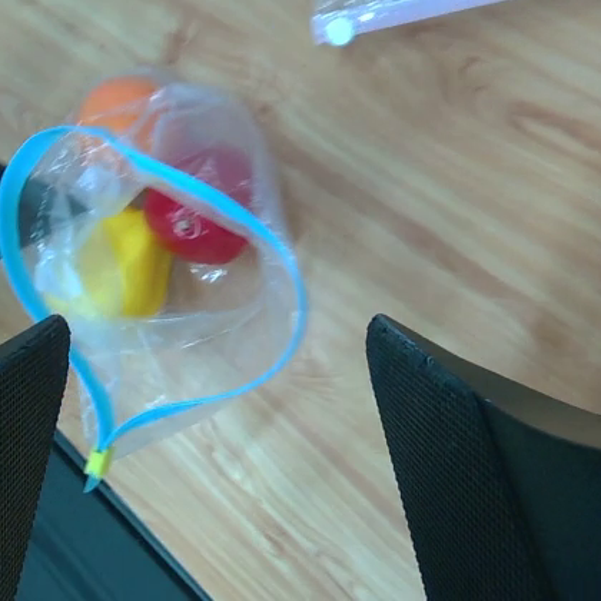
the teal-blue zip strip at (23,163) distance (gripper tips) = 19.3cm
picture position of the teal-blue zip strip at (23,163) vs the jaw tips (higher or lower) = higher
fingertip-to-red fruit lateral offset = left: 2.0cm
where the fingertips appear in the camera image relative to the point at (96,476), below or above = above
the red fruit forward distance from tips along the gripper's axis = 14.0cm
